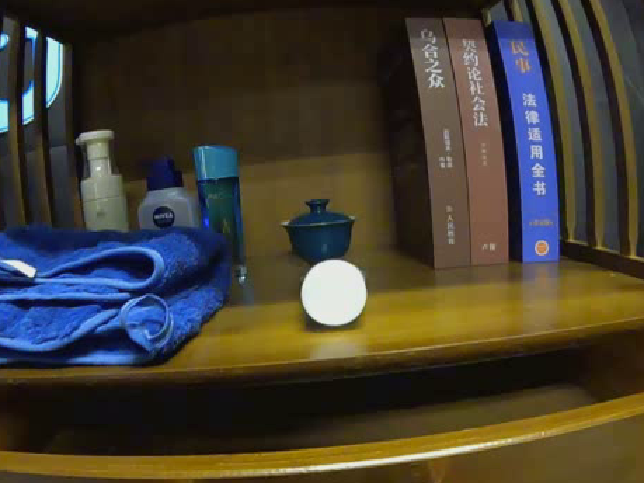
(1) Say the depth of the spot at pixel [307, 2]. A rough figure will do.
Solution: 20 inches
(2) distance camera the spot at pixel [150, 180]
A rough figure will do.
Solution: 17 inches
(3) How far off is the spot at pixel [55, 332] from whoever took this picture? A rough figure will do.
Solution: 8 inches
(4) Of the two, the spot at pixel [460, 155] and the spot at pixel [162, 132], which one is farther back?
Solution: The spot at pixel [162, 132]
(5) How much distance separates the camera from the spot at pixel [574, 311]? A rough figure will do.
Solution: 10 inches
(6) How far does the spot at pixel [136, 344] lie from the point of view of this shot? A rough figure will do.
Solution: 9 inches
